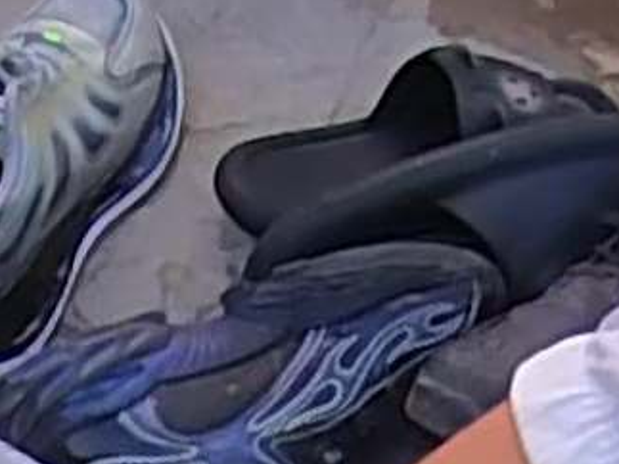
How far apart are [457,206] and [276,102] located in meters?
0.208

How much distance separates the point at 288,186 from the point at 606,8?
301 millimetres

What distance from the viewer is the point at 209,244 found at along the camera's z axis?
806 mm

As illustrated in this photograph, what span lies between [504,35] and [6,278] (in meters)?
0.385

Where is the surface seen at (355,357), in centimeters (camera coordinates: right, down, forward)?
(2.0, 5.4, 64.5)

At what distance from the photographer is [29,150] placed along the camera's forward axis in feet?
2.313

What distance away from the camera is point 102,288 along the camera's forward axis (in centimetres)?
77.7

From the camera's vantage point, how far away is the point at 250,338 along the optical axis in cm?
64.3

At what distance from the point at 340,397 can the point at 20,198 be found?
0.182 m

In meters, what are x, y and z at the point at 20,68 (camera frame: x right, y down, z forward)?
(-0.149, -0.084, 0.748)

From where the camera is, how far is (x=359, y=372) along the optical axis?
2.106ft

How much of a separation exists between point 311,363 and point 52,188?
6.72 inches

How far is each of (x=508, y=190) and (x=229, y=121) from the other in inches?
8.85

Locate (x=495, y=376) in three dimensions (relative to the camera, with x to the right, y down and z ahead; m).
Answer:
(0.073, 0.057, 0.588)

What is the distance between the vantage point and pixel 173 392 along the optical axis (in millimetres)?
628

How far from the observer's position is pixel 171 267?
77.3 centimetres

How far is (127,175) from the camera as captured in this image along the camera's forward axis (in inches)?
31.16

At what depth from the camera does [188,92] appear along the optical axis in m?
0.865
